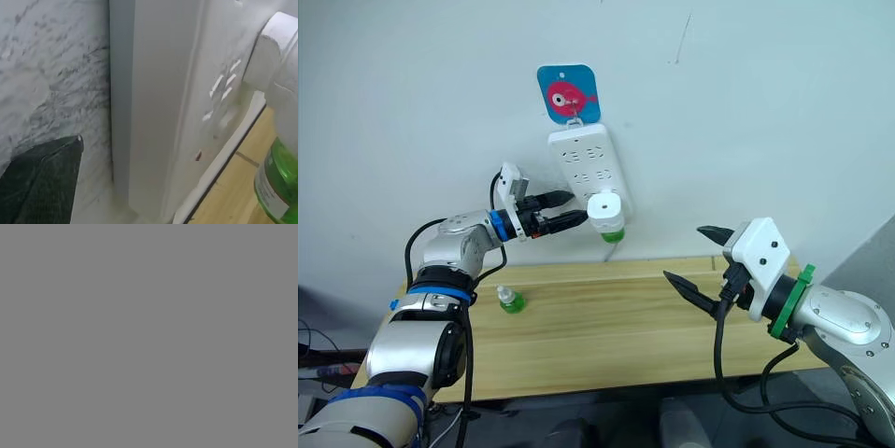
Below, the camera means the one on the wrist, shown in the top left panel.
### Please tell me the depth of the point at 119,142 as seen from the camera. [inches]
5.0 inches, roughly.

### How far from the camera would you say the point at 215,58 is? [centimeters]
The camera is 9.5 centimeters from the point at 215,58.

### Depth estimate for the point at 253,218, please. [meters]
The camera is 0.367 meters from the point at 253,218.

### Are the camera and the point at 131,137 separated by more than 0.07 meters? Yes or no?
yes

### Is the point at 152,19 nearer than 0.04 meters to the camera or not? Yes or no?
no

